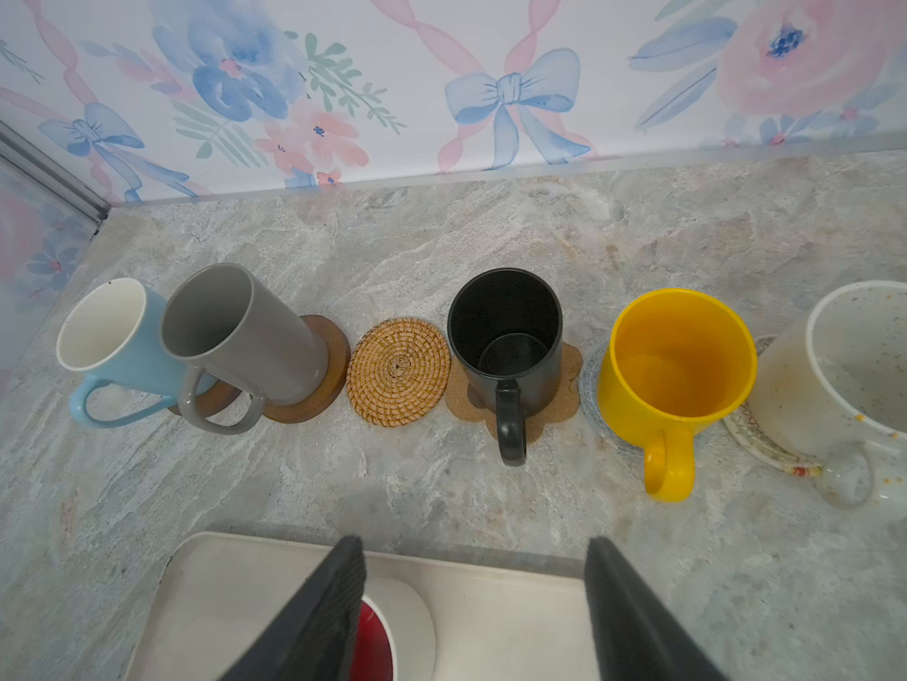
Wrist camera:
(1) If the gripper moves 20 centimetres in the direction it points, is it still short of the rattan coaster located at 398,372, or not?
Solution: Yep.
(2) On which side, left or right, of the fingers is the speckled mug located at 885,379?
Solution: Right.
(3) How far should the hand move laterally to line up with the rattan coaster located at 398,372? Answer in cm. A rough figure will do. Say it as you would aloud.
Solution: Seven centimetres to the left.
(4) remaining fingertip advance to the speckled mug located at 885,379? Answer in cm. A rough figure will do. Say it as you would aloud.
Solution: Sixteen centimetres.
